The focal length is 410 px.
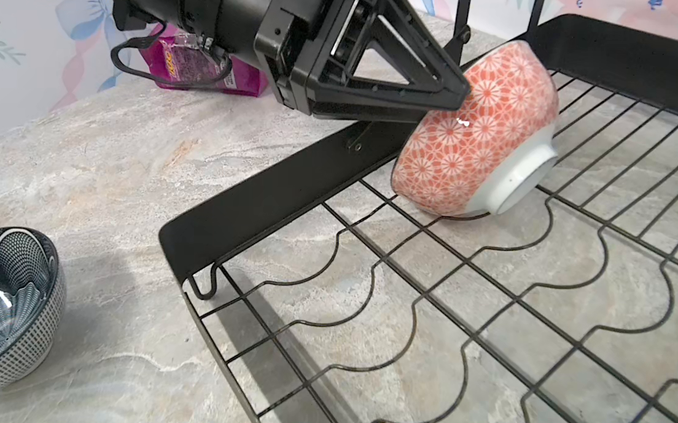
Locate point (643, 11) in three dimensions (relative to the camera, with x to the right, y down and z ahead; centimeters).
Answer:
(29.5, -18.3, 45.5)

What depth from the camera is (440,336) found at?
0.264 m

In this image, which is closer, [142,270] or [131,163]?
[142,270]

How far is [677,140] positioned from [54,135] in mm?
619

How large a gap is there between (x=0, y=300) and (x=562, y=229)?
1.359ft

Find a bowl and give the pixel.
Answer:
(476, 133)

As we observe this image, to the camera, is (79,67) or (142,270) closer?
(142,270)

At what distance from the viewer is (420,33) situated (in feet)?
0.748

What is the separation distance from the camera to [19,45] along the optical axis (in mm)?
483

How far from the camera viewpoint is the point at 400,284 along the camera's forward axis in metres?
0.289

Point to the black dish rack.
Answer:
(264, 185)

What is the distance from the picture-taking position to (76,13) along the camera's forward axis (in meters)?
0.509

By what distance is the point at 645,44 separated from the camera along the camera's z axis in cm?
37.4

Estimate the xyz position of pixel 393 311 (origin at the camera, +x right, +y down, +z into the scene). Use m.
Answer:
(0.033, 0.062, 0.276)

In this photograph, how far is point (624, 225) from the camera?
314 millimetres

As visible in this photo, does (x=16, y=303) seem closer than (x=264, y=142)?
Yes

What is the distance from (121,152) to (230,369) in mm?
282

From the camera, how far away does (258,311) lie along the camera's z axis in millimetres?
281

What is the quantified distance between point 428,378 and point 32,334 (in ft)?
0.760
